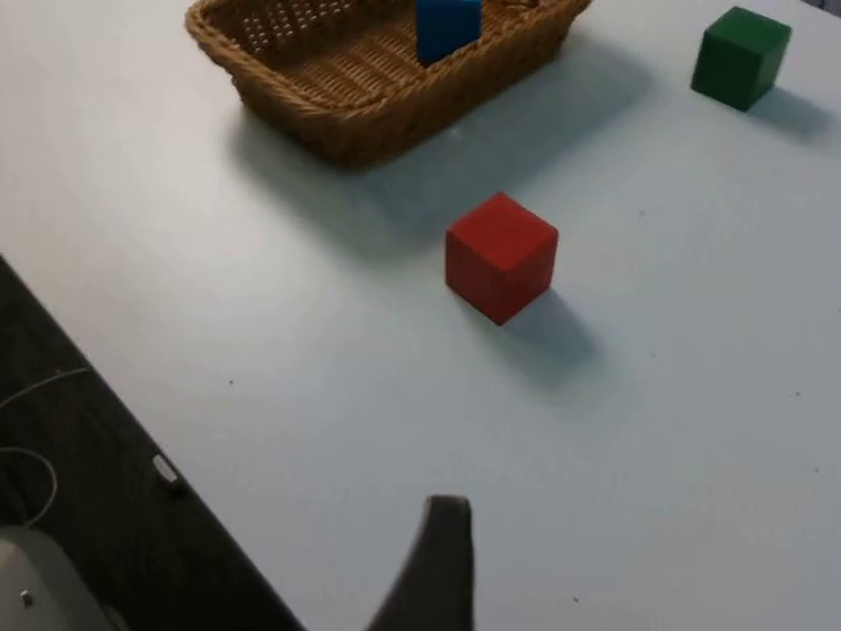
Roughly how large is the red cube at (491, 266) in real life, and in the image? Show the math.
True span ≈ 6.7 cm
Endpoints: (467, 300), (532, 213)
Apparent span = √((532 - 467)² + (300 - 213)²) = 109 px
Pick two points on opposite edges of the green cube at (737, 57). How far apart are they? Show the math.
True span ≈ 6.7 cm
Endpoints: (701, 44), (778, 73)
Apparent span = √((778 - 701)² + (73 - 44)²) = 82 px
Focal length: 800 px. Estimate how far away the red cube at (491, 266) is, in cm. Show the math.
Depth = focal length · true span / apparent span = 800 · 6.7 / 109 = 49.2 cm
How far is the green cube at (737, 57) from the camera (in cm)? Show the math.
Depth = focal length · true span / apparent span = 800 · 6.7 / 82 = 65.4 cm
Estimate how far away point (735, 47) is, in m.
0.598
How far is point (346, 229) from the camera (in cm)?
55.2
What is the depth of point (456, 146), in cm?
60.5
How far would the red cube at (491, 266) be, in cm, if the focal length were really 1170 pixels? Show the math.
Depth = focal length · true span / apparent span = 1170 · 6.7 / 109 = 71.9 cm
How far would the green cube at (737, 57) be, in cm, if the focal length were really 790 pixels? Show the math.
Depth = focal length · true span / apparent span = 790 · 6.7 / 82 = 64.5 cm
